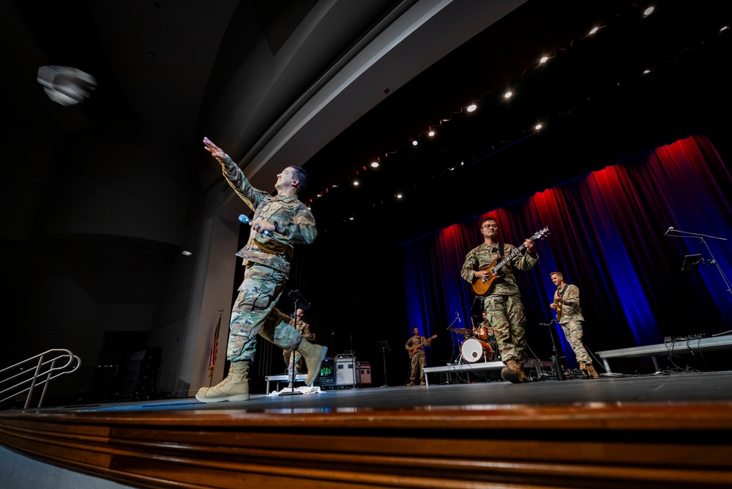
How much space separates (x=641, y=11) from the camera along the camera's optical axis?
381 centimetres

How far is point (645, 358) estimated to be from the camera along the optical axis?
6.87m

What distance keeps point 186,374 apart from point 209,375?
1.67 feet

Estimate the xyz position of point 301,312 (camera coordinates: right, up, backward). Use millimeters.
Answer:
(-1588, -1688, -8016)

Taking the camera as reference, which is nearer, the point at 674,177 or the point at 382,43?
the point at 382,43

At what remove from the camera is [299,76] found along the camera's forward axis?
5660 millimetres

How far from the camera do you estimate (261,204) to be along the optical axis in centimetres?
288

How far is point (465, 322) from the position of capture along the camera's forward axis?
9.98 metres

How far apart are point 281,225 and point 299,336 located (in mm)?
887

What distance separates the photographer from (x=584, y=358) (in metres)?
6.28

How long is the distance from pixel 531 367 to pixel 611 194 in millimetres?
4806

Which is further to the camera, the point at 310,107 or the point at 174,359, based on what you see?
the point at 174,359

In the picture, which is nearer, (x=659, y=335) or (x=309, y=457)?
(x=309, y=457)

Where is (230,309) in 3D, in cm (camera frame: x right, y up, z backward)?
(-336, -159, -800)

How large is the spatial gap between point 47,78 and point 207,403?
8907mm

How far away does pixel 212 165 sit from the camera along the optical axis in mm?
8664

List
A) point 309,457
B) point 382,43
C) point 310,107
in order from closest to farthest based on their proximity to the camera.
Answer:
point 309,457 → point 382,43 → point 310,107

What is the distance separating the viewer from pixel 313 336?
8.03 meters

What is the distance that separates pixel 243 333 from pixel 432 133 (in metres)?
5.14

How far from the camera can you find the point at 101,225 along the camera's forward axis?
8.36 m

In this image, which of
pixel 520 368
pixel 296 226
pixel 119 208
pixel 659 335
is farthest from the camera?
pixel 119 208

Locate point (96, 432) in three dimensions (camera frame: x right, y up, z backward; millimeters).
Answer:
(-806, -560, -966)

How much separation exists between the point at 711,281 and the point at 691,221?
1331 mm
